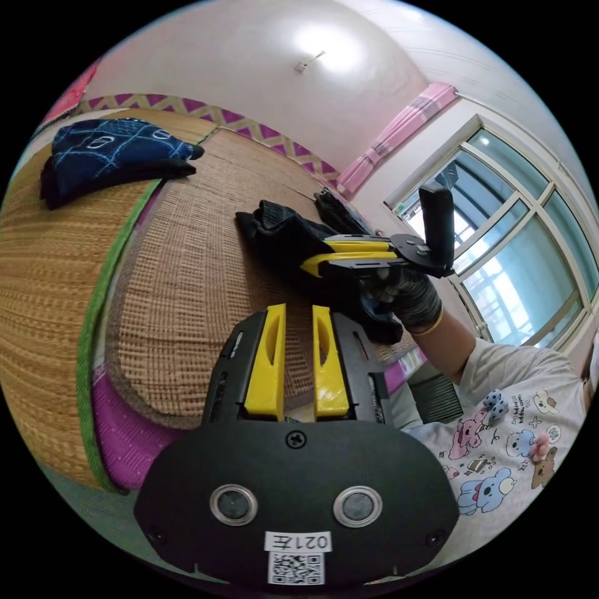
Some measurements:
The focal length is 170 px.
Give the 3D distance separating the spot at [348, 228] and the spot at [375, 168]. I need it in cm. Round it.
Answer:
161
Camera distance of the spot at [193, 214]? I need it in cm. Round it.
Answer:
27
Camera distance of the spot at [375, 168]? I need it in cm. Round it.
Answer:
152
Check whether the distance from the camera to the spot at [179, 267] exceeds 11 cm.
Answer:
yes
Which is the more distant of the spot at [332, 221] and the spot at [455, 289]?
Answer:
spot at [455, 289]
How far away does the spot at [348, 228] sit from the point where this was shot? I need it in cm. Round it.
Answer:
67
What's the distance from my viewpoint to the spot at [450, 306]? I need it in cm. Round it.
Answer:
110
